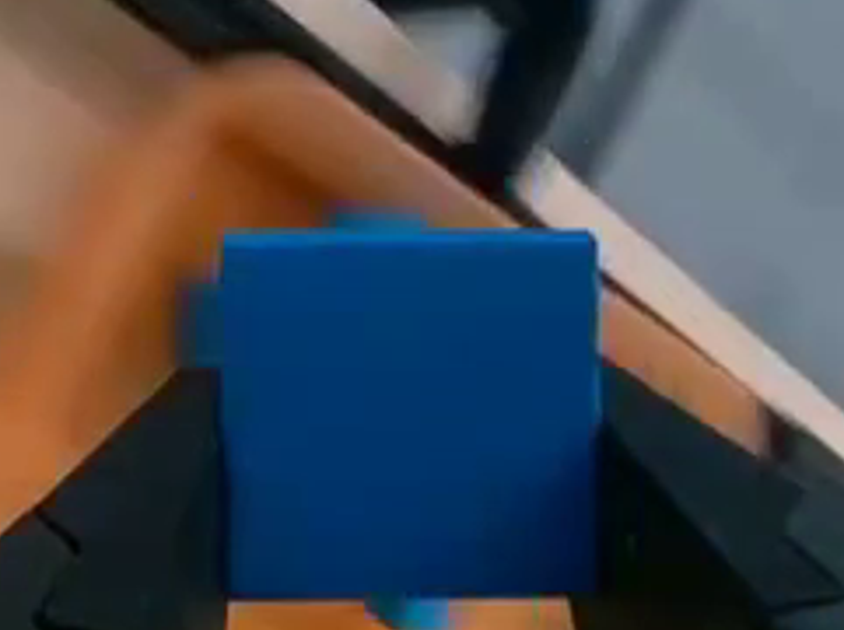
- Tell me the width of the square-faced blue block in the real world. Measure in centimeters.
- Roughly 3.0 centimetres.
- Measure the straight-line distance from the square-faced blue block at pixel <411, 372> to the orange tub at pixel <264, 155>. Measure in centimeters.
- Roughly 20.5 centimetres.
- The square-faced blue block and the orange tub: which is further from the camera?
- The orange tub.
